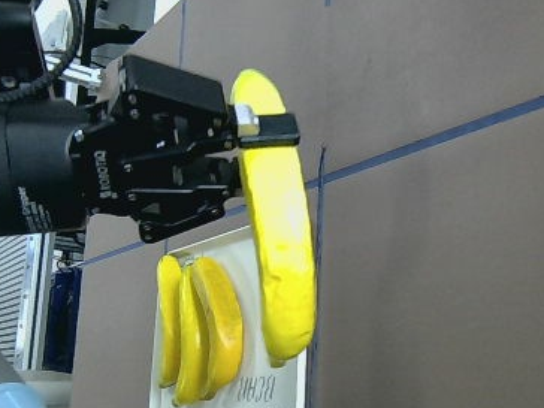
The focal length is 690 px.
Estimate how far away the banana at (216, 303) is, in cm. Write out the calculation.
True size ≈ 16.5 cm
Endpoints: (212, 259), (225, 384)
Size in the image = √((225 − 212)² + (384 − 259)²) = 126 px
Depth = focal length × true size ÷ size in the image = 690 × 16.5 ÷ 126 = 90.4 cm
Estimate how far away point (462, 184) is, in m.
0.587
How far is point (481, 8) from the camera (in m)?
0.597
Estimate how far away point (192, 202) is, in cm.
41.7
